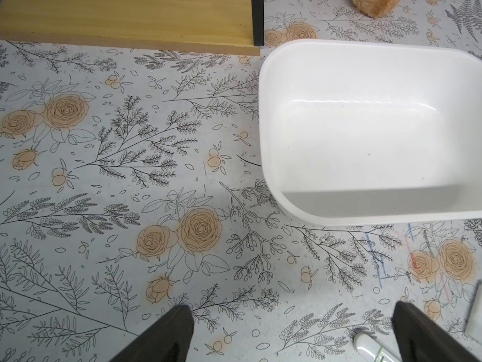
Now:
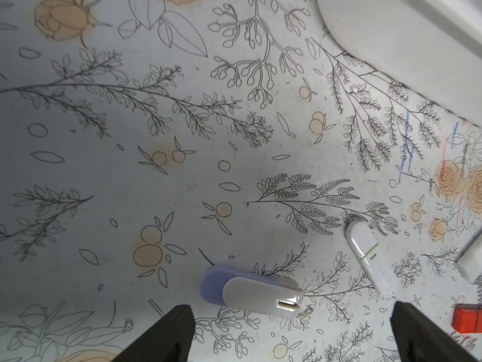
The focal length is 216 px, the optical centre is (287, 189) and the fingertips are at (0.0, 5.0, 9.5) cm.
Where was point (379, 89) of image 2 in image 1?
[339, 230]
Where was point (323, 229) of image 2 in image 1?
[336, 350]
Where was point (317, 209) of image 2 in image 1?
[326, 336]
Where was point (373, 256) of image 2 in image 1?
[381, 358]
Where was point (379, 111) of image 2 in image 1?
[345, 244]
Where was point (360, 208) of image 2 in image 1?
[358, 321]
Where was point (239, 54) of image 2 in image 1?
[246, 258]
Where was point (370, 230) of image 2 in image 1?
[372, 336]
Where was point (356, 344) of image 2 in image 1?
out of view
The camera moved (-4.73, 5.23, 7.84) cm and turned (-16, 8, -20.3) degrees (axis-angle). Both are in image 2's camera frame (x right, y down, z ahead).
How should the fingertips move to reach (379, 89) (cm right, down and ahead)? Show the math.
In image 1: (339, 230)
Lens distortion: small, but non-square pixels can throw off triangulation
Depth by eye: about 14.8 cm
Right of the camera: about 6.3 cm
Down from the camera: about -6.4 cm
From the fingertips = (right, down, depth) - fingertips = (6.3, -6.4, 14.8) - (0.0, 5.0, 9.5) = (6.3, -11.4, 5.3) cm
Is that point where the fingertips would close? no
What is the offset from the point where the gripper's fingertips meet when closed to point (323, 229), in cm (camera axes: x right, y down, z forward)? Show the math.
In image 1: (336, 350)
Lens distortion: small
Without the rotation = (336, 350) rotated by (16, -8, 20.3) degrees = (261, 272)
Disparity in x = 261 - 323 = -62 px
Pixels from centre = 261 - 287 = -26 px
Depth = (focal length * move right - pixels from centre * move ahead) / disparity = (216 * (-4.73) - (-26) * 7.84) / (-62) = (-1021.68 - (-203.84)) / (-62) = -817.84 / (-62) = 13.2 cm
Right of the camera = (x - centre x) * depth / focal length = (323 - 287) * 13.2 / 216 = 2.2 cm
Down from the camera = (y - centre y) * depth / focal length = (229 - 189) * 13.2 / 216 = 2.4 cm
From the fingertips = (right, down, depth) - fingertips = (2.2, 2.4, 13.2) - (0.0, 5.0, 9.5) = (2.2, -2.6, 3.7) cm
Is that point where the fingertips would close? no
